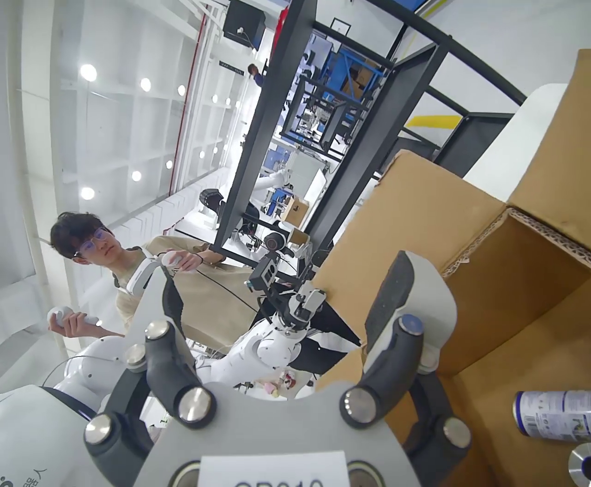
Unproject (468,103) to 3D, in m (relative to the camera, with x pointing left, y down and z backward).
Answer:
(-1.157, -0.900, -1.340)

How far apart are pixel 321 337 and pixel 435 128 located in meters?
1.695

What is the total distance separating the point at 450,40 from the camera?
0.453m

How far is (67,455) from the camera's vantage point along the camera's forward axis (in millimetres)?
272

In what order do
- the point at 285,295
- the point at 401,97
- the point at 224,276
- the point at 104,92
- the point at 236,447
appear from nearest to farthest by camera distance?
the point at 236,447 → the point at 285,295 → the point at 401,97 → the point at 224,276 → the point at 104,92

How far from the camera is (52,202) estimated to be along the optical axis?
291.4 centimetres

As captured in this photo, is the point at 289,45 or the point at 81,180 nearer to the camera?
the point at 289,45

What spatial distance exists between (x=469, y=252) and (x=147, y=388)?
260 mm

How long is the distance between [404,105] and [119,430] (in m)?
0.699

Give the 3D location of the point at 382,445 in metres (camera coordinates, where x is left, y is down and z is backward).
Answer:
(-0.023, 0.049, -0.053)

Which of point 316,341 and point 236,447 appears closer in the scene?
point 236,447

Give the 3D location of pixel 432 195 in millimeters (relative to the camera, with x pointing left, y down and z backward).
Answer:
(-142, -47, -217)

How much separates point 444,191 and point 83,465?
0.567m

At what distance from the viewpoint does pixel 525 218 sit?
16.9cm

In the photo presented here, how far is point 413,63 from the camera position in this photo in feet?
2.034

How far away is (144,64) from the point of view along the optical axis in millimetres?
3742

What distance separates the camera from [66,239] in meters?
0.772

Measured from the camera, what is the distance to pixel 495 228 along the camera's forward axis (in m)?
0.190

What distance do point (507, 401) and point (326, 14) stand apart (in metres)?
4.331

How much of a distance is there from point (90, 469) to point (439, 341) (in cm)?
47.8

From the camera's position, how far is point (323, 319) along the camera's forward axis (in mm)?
964

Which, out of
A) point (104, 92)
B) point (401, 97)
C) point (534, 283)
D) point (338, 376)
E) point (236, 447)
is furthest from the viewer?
point (104, 92)

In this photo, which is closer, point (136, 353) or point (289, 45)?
point (136, 353)
